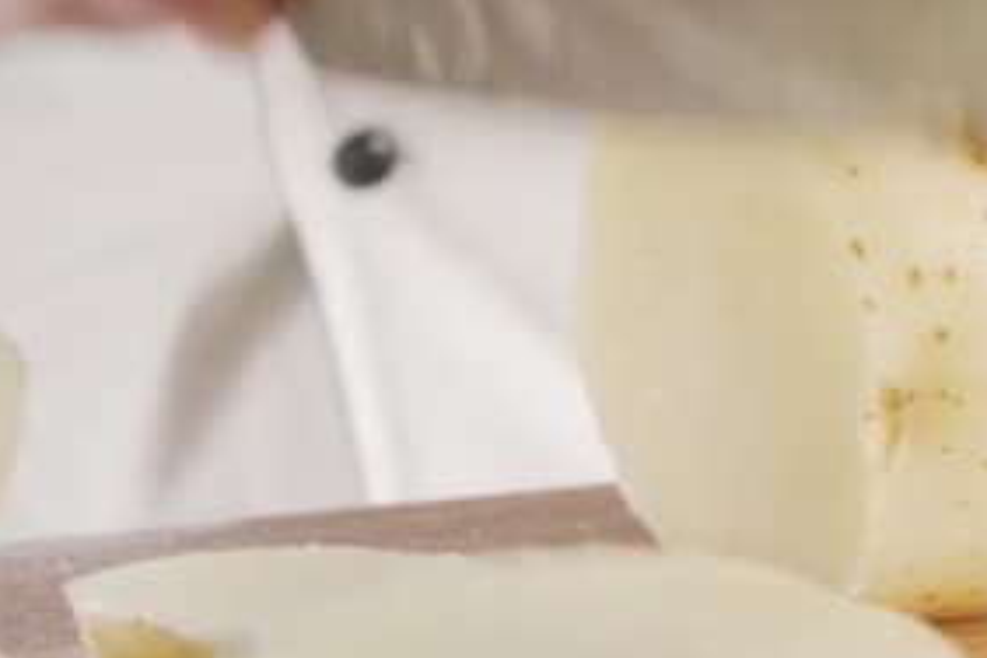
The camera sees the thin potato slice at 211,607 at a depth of 426 mm.
